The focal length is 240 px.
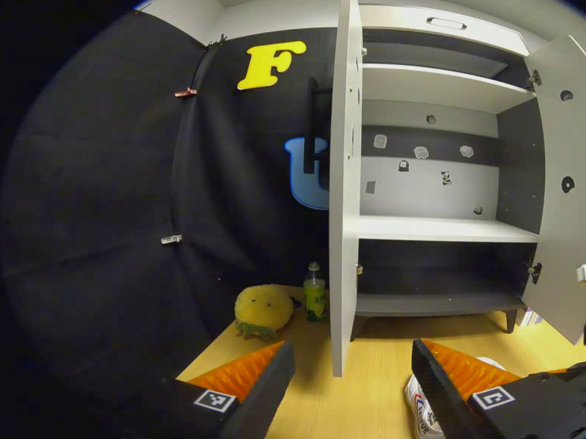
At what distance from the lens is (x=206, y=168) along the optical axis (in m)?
0.936

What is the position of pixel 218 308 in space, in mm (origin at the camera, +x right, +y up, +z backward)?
(-362, -446, -993)

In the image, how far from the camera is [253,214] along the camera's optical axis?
3.017 feet

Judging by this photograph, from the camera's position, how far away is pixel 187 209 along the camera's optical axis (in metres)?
0.948

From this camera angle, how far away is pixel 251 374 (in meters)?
0.102

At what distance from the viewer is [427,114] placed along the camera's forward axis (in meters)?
0.615

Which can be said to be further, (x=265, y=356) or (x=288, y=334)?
(x=288, y=334)

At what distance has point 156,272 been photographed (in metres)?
0.840

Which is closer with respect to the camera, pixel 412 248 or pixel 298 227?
pixel 412 248

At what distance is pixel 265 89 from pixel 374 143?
0.532 m

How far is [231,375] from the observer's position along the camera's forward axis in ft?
0.322

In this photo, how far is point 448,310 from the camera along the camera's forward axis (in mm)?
418

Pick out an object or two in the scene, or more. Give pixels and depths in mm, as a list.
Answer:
- green bottle (314, 303): 635 mm

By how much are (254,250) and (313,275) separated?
360mm

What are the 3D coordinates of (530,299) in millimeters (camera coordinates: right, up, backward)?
(550, -215, -323)

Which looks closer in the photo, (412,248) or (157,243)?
(412,248)

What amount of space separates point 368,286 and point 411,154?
47.9 cm

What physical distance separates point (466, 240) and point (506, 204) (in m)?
0.322
